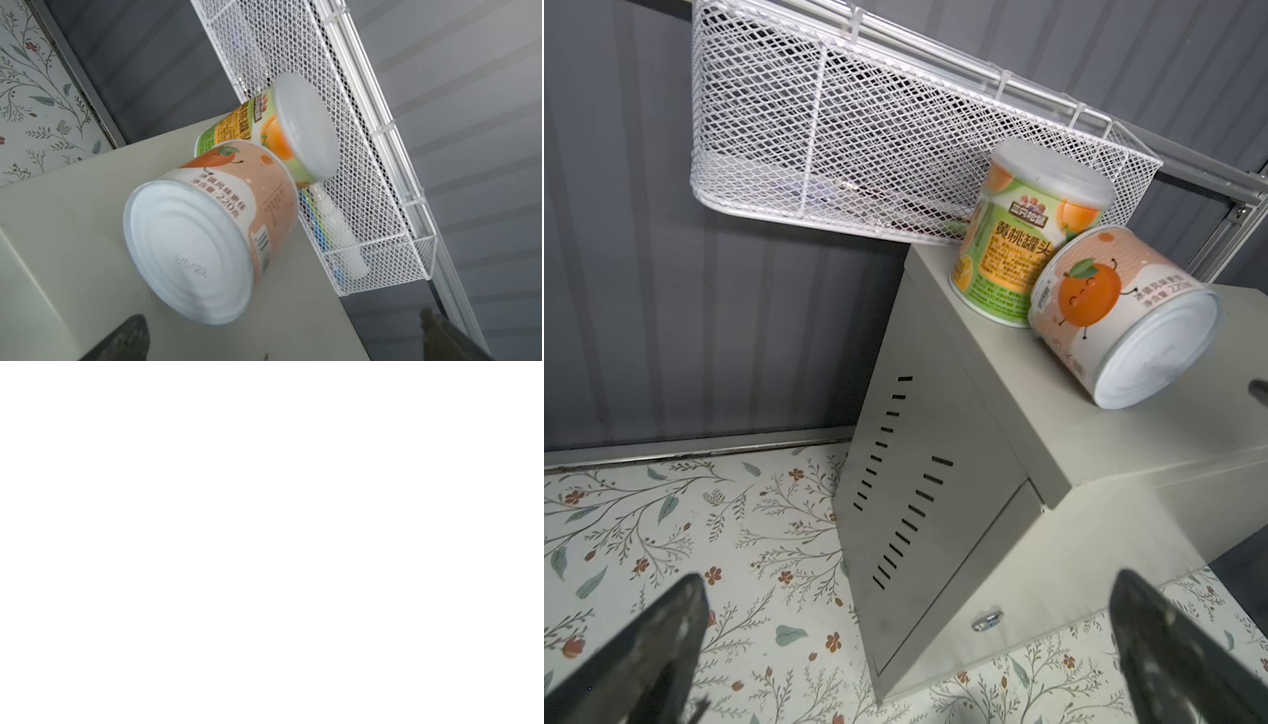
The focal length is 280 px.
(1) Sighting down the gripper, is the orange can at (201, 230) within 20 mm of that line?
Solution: No
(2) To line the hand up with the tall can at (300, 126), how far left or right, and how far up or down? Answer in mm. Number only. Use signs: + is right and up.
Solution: (10, 32)
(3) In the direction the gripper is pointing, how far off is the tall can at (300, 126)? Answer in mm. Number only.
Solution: 108
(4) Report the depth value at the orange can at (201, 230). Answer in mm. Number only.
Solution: 127
